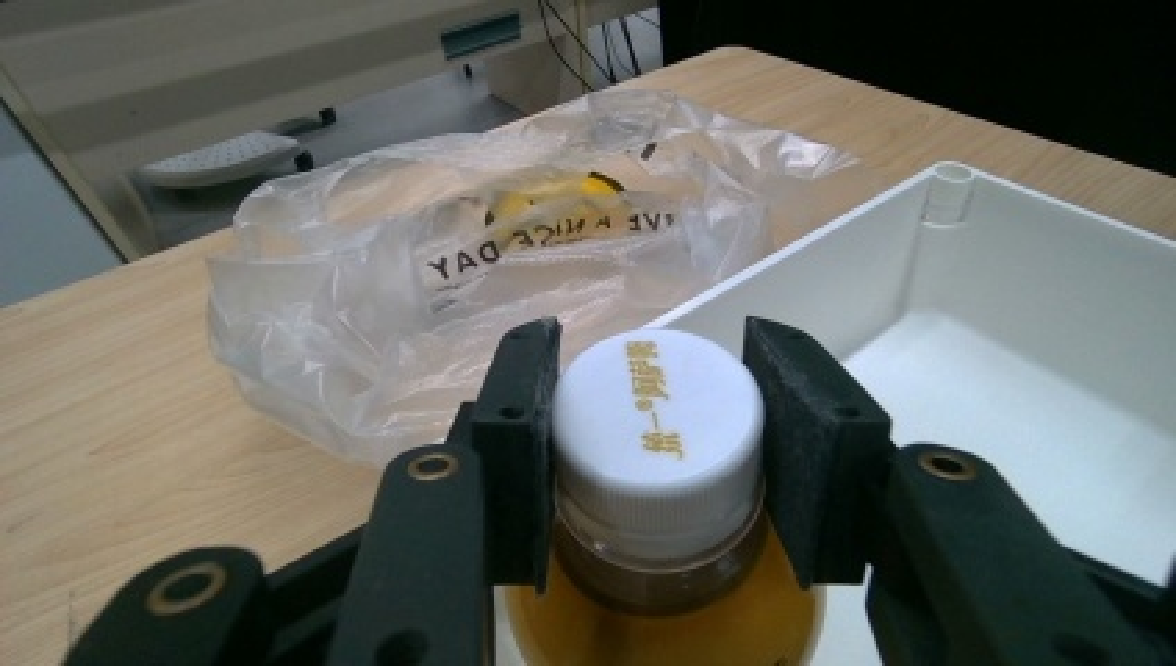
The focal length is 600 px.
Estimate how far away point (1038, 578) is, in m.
0.05
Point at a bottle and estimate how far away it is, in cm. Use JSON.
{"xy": [675, 592], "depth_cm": 8.1}
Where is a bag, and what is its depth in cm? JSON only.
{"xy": [578, 215], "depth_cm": 37.3}
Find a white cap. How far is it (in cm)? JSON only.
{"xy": [680, 514], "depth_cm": 7.6}
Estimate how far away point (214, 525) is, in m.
0.27
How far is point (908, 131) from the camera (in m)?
0.48
